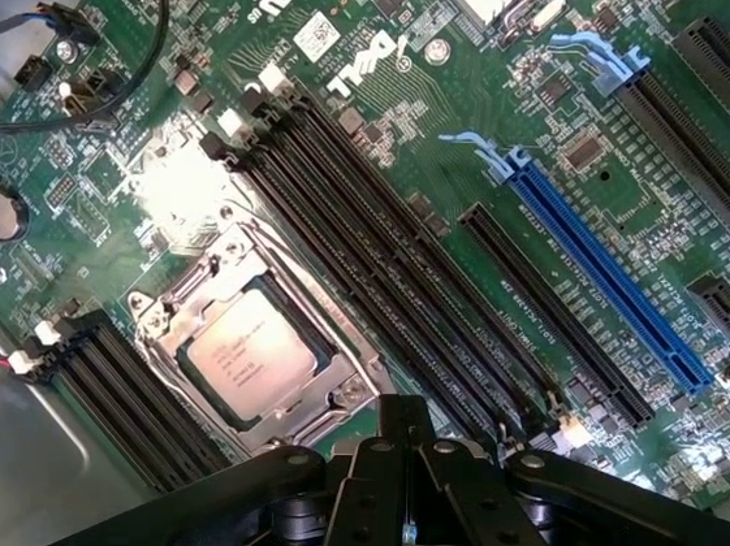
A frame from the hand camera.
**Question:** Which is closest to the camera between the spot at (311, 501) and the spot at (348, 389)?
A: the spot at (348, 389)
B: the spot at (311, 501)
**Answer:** B

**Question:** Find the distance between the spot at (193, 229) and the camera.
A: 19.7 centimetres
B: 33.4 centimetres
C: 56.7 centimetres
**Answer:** A

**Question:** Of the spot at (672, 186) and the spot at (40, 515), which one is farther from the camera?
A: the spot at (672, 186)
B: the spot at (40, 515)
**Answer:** B

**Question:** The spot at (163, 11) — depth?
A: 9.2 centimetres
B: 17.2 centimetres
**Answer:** B

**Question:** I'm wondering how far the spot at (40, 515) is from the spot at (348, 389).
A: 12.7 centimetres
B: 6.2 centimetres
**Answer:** A

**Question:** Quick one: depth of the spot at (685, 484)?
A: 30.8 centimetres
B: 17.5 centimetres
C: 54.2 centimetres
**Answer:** B

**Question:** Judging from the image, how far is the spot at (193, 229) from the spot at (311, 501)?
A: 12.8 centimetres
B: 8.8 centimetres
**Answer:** A

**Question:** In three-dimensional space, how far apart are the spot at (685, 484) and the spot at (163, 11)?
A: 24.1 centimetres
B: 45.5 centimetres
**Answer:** A

